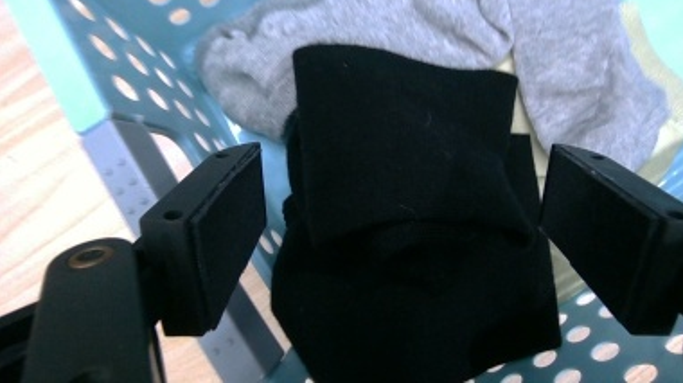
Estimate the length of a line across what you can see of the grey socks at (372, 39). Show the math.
True size ≈ 18.2 cm
Edge pixels: (220, 26), (636, 62)
Size in the image = √((636 - 220)² + (62 - 26)²) = 418 px
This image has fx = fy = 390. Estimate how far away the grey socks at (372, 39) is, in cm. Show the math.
Depth = focal length × true size / size in the image = 390 × 18.2 / 418 = 17.0 cm
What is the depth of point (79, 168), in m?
0.18
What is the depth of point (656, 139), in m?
0.17
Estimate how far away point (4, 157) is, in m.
0.18
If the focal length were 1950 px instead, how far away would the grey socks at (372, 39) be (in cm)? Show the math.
Depth = focal length × true size / size in the image = 1950 × 18.2 / 418 = 84.9 cm
